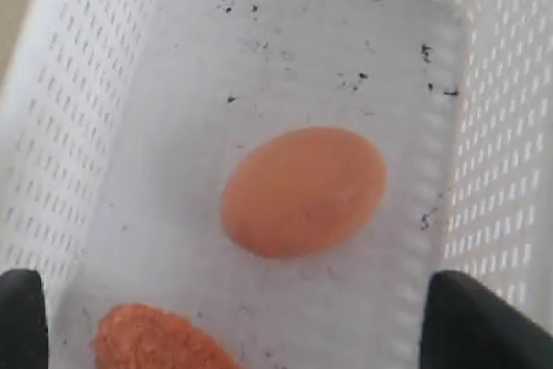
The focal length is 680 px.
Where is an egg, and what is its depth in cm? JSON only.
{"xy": [304, 192], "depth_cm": 23.3}
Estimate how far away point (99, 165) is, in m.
0.253
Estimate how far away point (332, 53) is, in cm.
26.8
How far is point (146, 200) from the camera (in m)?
0.255
